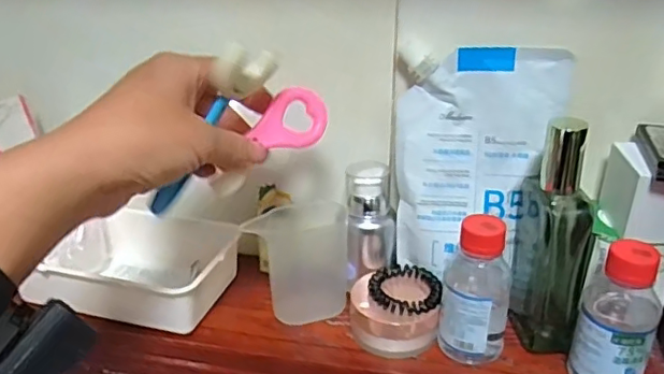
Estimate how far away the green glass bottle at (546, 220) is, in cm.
40.9
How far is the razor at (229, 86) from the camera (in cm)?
36.3
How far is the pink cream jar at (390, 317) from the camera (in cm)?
44.0
